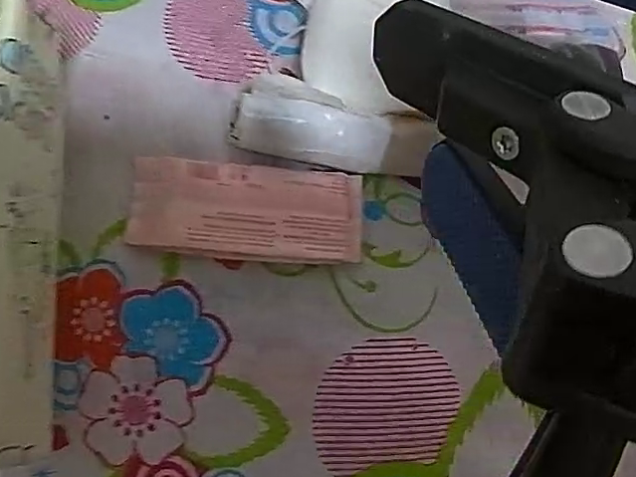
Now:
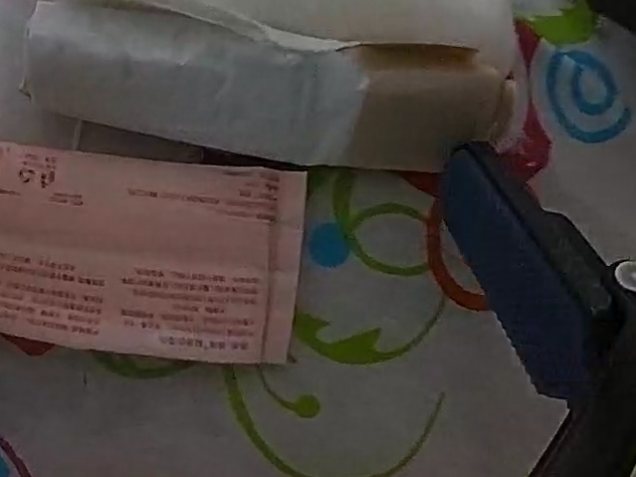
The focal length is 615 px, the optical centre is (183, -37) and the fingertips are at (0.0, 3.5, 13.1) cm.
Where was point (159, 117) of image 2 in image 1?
[299, 148]
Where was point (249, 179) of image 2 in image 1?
[336, 177]
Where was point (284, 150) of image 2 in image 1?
[353, 165]
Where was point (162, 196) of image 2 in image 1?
[299, 183]
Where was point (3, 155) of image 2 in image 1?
[219, 168]
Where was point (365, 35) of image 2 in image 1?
[392, 110]
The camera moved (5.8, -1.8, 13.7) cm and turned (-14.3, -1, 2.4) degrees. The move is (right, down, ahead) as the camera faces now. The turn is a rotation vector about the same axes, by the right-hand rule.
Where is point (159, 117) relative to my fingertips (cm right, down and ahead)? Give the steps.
Match in image 1: (299, 148)
Lens distortion: too large to triangulate
Depth ≈ 11.3 cm
Right of the camera = (x - centre x) · depth / focal length = (159 - 183) · 11.3 / 615 = -0.4 cm
Down from the camera = (y - centre y) · depth / focal length = (117 - (-37)) · 11.3 / 615 = 2.8 cm
From the fingertips = (right, down, depth) - fingertips = (-0.4, 2.8, 11.3) - (0.0, 3.5, 13.1) = (-0.4, -0.7, -1.8) cm
Would closing now pinch that exact spot? maybe
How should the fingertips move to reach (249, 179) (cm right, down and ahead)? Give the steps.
Match in image 1: (336, 177)
Lens distortion: too large to triangulate
Depth ≈ 11.5 cm
Right of the camera ≈ 1.3 cm
Down from the camera ≈ 4.2 cm
From the fingertips = (right, down, depth) - fingertips = (1.3, 4.2, 11.5) - (0.0, 3.5, 13.1) = (1.3, 0.7, -1.6) cm
Would closing now pinch that exact spot? yes
